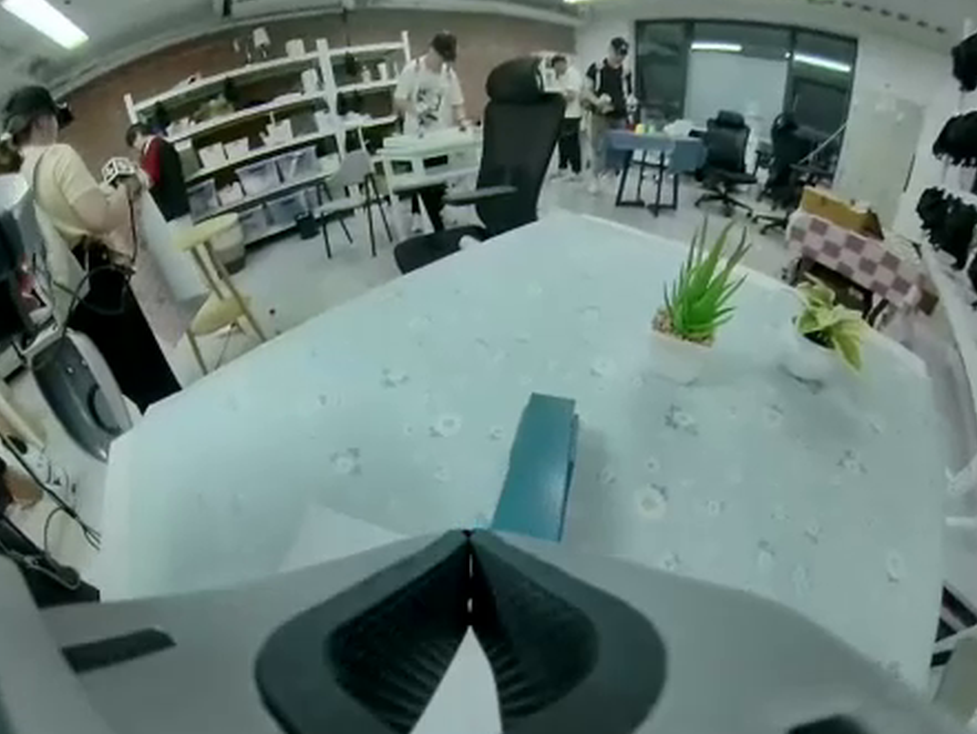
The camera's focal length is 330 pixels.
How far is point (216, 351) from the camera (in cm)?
186.2
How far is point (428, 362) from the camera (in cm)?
31.0
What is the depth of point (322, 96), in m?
2.892
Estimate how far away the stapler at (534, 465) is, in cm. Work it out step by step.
Physical size ≈ 3.4 cm
Edges: (507, 461), (573, 471)
Size in the image = √((573 - 507)² + (471 - 461)²) = 67 px
Distance = focal length · physical size / size in the image = 330 · 3.4 / 67 = 16.7 cm
